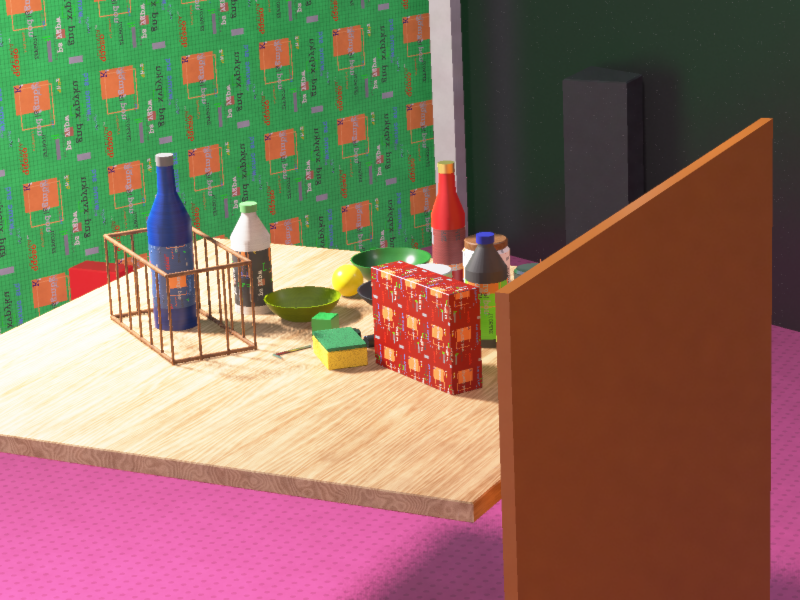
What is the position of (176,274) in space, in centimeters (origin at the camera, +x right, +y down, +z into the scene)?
(-36.1, -4.1, 360.0)

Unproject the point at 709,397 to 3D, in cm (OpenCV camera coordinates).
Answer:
(50.9, 16.0, 366.2)

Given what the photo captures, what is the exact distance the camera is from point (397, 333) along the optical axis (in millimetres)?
3529

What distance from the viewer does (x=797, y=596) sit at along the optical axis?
15.032 ft

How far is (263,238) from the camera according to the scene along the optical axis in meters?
3.864

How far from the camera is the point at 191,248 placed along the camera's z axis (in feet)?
12.489

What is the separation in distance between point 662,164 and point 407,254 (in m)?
2.593

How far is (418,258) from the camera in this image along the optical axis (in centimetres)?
409.0

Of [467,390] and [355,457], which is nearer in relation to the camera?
[355,457]

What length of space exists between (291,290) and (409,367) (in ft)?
1.514

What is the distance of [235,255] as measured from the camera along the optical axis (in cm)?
370.3

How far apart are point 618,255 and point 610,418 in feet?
0.787

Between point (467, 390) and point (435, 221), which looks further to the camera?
point (435, 221)

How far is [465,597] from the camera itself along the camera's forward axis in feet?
15.244

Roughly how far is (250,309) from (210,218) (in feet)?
9.484

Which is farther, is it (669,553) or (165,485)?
(165,485)

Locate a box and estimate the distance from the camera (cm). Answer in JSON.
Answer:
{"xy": [427, 327], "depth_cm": 345.4}

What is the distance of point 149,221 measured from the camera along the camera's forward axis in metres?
3.786
